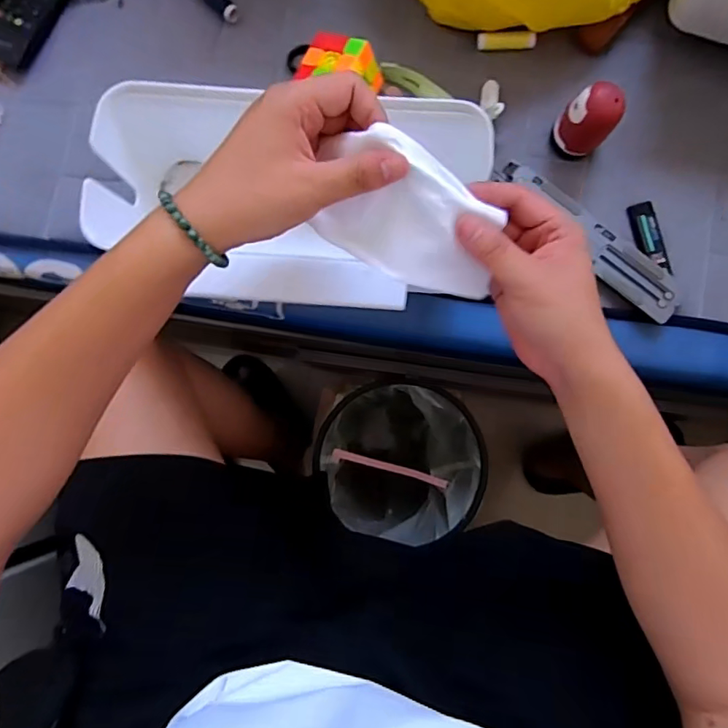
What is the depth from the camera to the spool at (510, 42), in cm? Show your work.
Edge pixels: (476, 42), (537, 40)
Real size parallel to the image plane ≈ 6.3 cm
Apparent size = sqrt((537 - 476)^2 + (42 - 40)^2) = 61 px
Focal length ≈ 510 px
Distance from the camera = focal length * real size / apparent size = 510 * 6.3 / 61 = 52.7 cm
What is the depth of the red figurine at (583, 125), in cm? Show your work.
Edge pixels: (617, 85), (558, 153)
Real size parallel to the image plane ≈ 8.5 cm
Apparent size = sqrt((617 - 558)^2 + (153 - 85)^2) = 90 px
Distance from the camera = focal length * real size / apparent size = 510 * 8.5 / 90 = 48.2 cm
